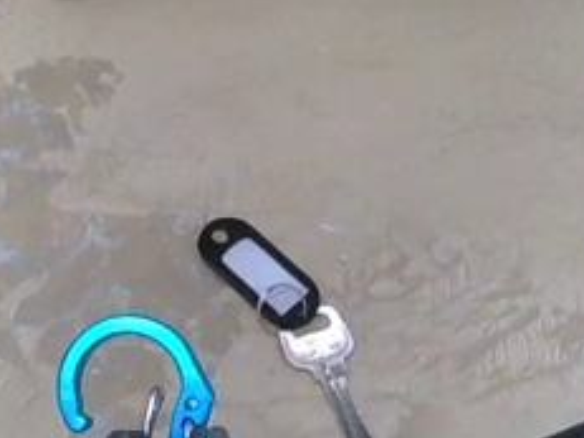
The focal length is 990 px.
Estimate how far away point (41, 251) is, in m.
0.329
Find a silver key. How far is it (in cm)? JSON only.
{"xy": [317, 353], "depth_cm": 32.6}
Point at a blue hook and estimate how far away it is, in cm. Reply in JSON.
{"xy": [193, 406], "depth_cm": 14.6}
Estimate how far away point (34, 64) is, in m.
0.361
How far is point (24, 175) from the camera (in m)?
0.341
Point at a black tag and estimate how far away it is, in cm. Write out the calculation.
Position in the image: (238, 251)
Opposite edges: (208, 224), (309, 319)
Apparent size = √((309 − 208)² + (319 − 224)²) = 139 px
Actual size ≈ 4.9 cm
Distance = focal length × actual size / apparent size = 990 × 4.9 / 139 = 34.9 cm
